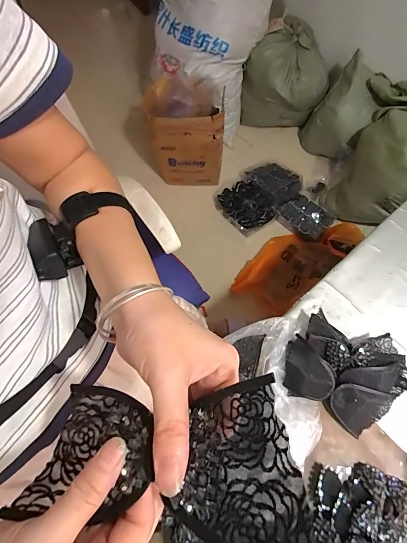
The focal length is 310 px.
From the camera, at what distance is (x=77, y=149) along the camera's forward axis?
0.340 meters

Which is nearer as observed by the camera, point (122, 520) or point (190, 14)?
point (122, 520)

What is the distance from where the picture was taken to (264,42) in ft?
4.511

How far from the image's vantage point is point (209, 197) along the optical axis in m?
1.620

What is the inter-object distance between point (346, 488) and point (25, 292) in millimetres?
569

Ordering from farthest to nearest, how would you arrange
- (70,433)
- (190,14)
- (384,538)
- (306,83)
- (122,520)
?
1. (306,83)
2. (190,14)
3. (384,538)
4. (70,433)
5. (122,520)

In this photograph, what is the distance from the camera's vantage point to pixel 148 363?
221mm

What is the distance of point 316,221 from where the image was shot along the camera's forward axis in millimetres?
1456

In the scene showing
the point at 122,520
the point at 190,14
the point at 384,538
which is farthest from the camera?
the point at 190,14

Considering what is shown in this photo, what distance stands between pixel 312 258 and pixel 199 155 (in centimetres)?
71.7

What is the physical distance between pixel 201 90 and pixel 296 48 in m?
0.562

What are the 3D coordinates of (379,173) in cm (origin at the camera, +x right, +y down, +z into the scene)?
(77.4, -43.3, 121.5)

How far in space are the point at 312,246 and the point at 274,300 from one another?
12.32 inches

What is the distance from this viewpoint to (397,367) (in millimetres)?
568

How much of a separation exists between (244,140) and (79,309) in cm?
169.5

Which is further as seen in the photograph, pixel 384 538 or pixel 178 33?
pixel 178 33

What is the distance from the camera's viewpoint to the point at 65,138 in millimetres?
325

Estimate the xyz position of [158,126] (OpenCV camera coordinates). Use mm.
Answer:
(-186, -648, 1333)

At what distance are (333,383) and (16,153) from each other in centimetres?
57.7

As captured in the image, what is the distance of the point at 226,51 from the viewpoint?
133.7 cm

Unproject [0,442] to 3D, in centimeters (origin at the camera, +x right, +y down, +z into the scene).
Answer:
(-18.5, 15.4, 35.3)

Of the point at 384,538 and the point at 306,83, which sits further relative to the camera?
the point at 306,83

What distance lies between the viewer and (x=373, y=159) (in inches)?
49.65
